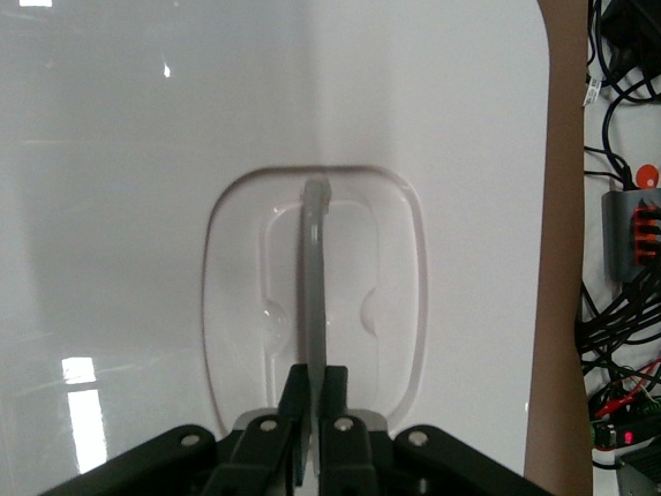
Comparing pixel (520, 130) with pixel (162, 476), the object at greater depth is pixel (520, 130).
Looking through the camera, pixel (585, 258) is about 44.8 cm away.
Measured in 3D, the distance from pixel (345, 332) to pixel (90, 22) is 14.8 cm.
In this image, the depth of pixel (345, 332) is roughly 19.6 cm.
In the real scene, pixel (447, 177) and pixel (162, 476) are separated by 15.6 cm, point to point.
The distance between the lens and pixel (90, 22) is 14.6 cm.
